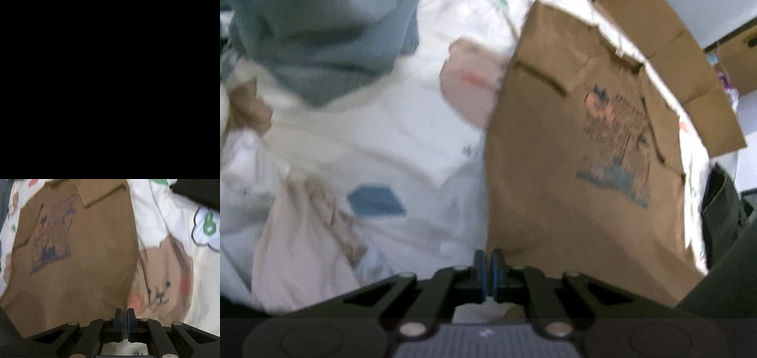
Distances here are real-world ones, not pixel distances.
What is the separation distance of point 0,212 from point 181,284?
1035 mm

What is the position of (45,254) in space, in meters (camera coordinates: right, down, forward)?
(-0.190, -0.043, 0.444)

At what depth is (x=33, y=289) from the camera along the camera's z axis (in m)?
0.43

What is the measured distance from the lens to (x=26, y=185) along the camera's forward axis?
69.0 centimetres

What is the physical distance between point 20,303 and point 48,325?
0.578 ft

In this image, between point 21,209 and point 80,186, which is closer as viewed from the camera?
point 80,186

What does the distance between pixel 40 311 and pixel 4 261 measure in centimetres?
42.7

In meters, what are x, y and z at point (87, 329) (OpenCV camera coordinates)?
(-0.013, 0.034, 0.084)

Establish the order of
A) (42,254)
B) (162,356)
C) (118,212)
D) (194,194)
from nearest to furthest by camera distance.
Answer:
(162,356), (194,194), (118,212), (42,254)

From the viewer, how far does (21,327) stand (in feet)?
1.41

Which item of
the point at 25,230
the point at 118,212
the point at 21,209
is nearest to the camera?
the point at 118,212

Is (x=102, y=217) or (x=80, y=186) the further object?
(x=80, y=186)

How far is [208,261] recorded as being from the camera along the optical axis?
0.731ft

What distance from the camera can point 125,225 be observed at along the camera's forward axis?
1.070 ft

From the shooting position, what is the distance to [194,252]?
0.790ft

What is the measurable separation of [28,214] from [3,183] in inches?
16.95

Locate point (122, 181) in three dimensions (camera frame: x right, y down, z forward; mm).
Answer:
(29, -231, 377)

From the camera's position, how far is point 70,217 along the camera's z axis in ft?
1.42

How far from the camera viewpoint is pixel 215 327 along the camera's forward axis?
18.4 centimetres

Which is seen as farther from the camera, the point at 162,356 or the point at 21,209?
the point at 21,209

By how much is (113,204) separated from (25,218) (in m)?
0.46

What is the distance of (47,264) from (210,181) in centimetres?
44.0

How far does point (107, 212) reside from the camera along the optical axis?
0.36 m
